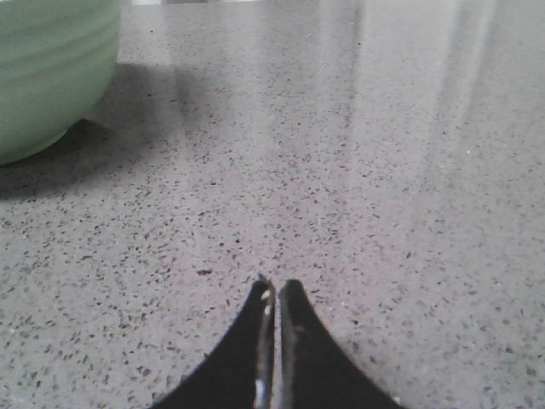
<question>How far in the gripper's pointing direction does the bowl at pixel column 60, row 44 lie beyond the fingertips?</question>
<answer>11.3 centimetres.</answer>
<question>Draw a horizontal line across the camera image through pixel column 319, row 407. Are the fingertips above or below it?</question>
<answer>Above.</answer>
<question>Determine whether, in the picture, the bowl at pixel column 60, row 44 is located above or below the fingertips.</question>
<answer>Above.</answer>
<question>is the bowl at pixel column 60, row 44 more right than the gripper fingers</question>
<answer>No.</answer>
